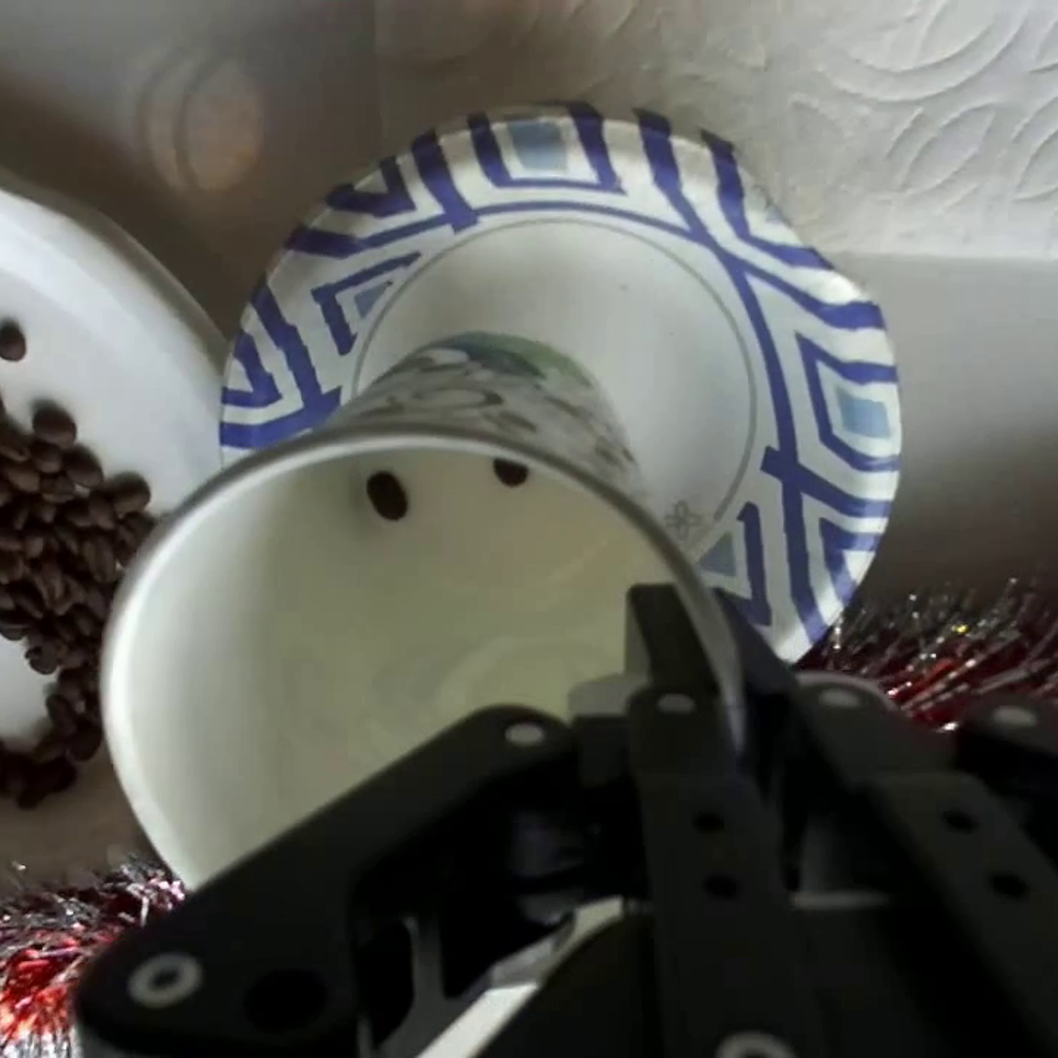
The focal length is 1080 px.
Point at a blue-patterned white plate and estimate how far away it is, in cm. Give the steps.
Location: (570, 229)
Edges: (292, 234), (900, 450)
Size in the image = sqrt((900 - 292)^2 + (450 - 234)^2) = 645 px
Real size ≈ 13.4 cm
Distance from the camera = focal length * real size / size in the image = 1080 * 13.4 / 645 = 22.4 cm
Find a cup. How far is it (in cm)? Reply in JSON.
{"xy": [375, 589], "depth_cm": 21.6}
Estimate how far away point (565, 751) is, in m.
0.118
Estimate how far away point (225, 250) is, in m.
0.250
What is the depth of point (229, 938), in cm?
9.0
